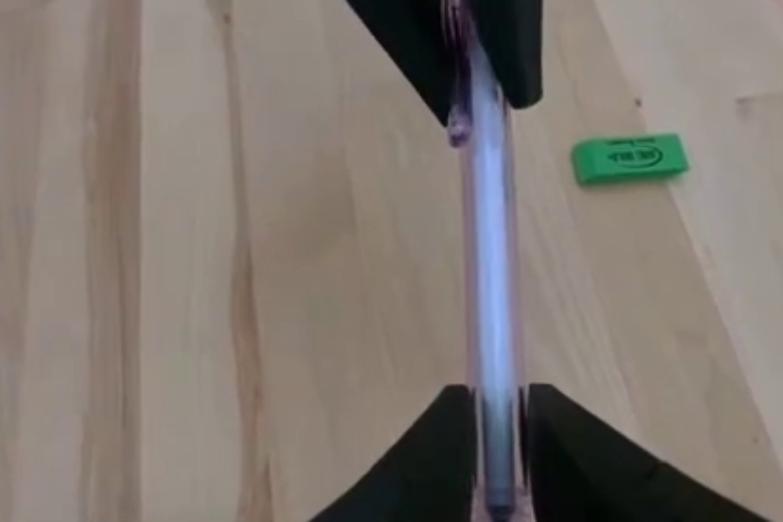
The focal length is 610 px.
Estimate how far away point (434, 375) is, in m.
0.240
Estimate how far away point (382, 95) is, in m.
0.294
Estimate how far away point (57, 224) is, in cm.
26.6
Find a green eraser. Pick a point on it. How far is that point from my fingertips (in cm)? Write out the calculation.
Where the fingertips would meet: at (494, 408), depth ≈ 10.9 cm
Green eraser: at (611, 159), depth ≈ 27.1 cm
Forward = object depth - fingertip depth = 27.1 - 10.9 = 16.2 cm
Right of the fingertips ≈ 6.8 cm
Down from the fingertips ≈ -8.2 cm
Straight-line distance = √(forward² + right² + down²) = √(16.2² + 6.8² + (-8.2)²) = 19.4 cm
